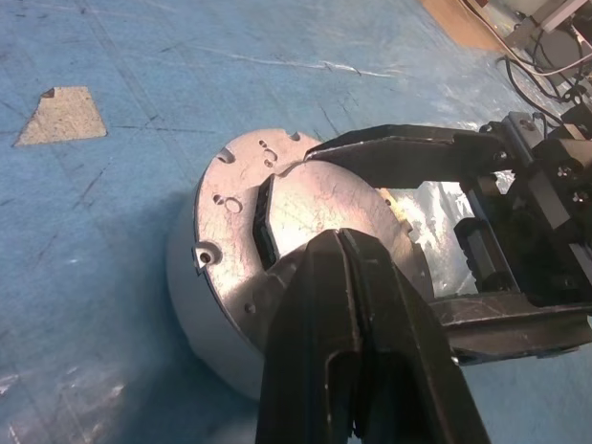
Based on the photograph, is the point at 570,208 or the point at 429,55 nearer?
the point at 570,208

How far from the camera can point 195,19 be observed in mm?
211

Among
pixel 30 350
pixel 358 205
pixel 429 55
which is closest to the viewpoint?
pixel 30 350

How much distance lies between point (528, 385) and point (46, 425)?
0.236 m

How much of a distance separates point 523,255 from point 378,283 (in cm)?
8.9

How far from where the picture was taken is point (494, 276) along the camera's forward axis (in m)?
0.136

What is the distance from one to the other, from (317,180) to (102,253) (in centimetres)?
7.1

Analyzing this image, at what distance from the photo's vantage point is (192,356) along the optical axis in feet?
0.382

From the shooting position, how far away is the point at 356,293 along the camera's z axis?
7.1 centimetres

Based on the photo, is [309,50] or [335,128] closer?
[335,128]

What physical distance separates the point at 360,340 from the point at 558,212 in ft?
0.303

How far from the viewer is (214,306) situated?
0.094 m

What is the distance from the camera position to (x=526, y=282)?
128 mm

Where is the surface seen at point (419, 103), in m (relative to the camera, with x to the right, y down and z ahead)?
(0.112, -0.108, 0.341)

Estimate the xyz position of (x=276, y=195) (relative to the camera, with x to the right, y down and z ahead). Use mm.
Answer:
(-5, -8, 109)

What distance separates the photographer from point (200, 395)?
11.2 centimetres

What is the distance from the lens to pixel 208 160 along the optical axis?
16.2 cm

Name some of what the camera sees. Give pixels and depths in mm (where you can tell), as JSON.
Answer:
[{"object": "lid", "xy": [239, 197], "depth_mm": 109}, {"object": "motor housing", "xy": [198, 311]}]
